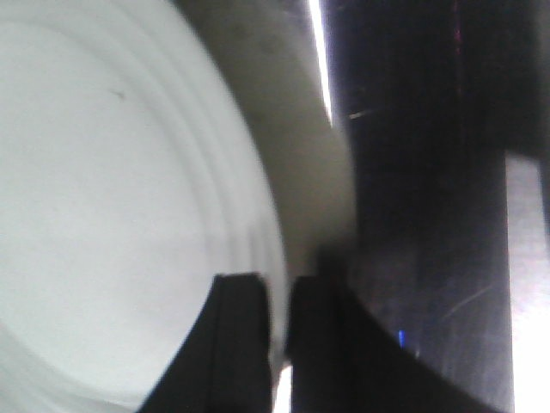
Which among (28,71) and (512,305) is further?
(28,71)

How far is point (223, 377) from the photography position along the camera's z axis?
0.07m

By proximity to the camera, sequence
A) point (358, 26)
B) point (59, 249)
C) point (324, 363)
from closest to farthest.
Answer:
point (324, 363), point (358, 26), point (59, 249)

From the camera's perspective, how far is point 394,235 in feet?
0.37

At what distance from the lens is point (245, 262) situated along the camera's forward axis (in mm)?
125

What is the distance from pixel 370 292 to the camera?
4.80 inches

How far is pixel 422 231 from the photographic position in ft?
0.36

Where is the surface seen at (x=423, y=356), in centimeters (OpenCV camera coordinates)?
(4.3, 4.7, 12.3)

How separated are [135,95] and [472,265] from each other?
0.340 feet

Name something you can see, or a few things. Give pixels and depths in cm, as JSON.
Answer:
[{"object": "plate", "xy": [112, 189], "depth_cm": 14.0}]

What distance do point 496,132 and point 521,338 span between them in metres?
0.06

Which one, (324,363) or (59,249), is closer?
(324,363)

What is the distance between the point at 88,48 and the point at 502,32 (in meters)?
0.11

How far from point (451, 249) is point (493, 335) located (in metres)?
0.03

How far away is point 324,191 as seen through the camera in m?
0.13

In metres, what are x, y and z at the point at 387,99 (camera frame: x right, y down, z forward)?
(0.027, -0.022, 0.103)

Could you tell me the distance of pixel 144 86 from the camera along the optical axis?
12.0 cm

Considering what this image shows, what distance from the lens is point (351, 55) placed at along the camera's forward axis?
10.3cm
